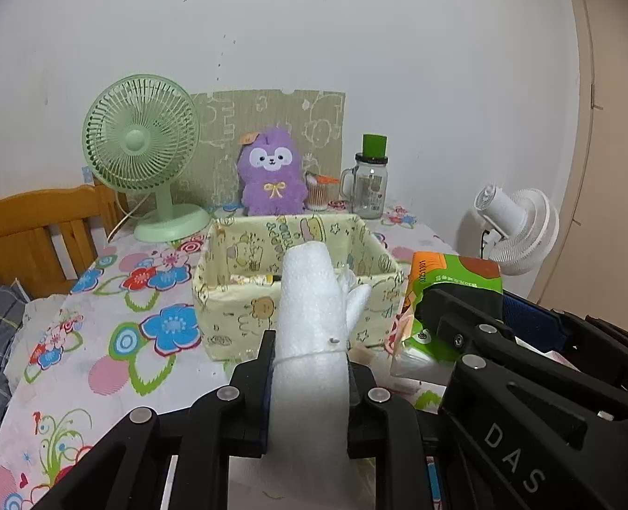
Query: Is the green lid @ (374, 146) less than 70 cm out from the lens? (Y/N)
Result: Y
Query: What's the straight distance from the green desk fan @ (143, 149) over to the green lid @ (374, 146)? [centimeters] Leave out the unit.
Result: 44.4
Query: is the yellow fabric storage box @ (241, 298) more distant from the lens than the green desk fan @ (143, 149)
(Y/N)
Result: N
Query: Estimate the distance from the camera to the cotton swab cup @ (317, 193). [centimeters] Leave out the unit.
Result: 64.4
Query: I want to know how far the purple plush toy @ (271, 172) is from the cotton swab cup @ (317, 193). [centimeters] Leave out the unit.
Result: 12.6
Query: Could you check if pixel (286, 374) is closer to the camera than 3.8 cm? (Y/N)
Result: N
